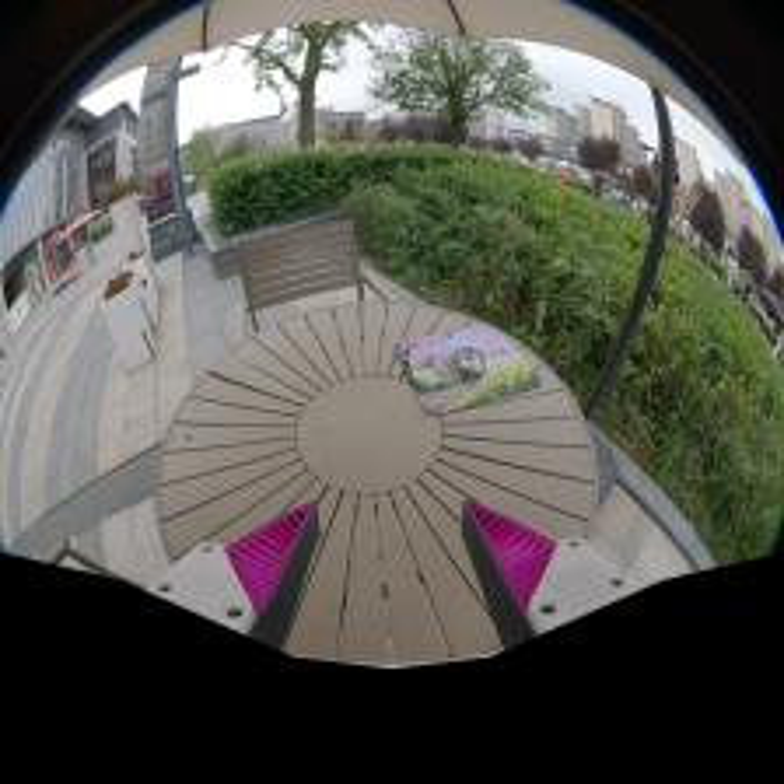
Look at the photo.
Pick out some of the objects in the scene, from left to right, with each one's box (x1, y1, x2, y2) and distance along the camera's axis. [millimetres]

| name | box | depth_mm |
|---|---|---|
| white planter box | [126, 256, 161, 329] | 2272 |
| green hedge | [206, 144, 466, 234] | 2612 |
| brown slatted chair | [238, 210, 385, 332] | 1125 |
| colorful floral cloth | [392, 326, 542, 416] | 636 |

